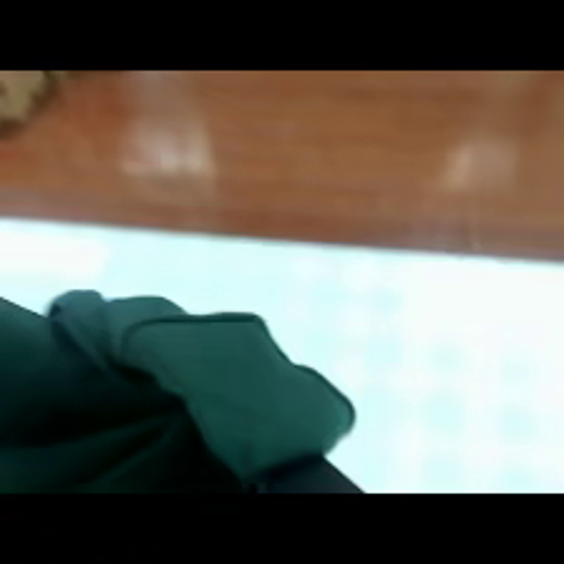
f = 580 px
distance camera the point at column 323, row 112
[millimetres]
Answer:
1741
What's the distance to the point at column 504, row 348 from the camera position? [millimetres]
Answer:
693
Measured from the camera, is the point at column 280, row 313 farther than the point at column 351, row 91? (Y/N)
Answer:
N
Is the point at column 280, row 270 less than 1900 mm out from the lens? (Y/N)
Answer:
Y
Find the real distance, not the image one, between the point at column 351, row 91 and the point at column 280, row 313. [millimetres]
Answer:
1269
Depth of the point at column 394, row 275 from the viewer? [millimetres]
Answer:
761
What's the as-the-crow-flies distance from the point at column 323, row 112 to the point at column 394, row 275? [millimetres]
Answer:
1128
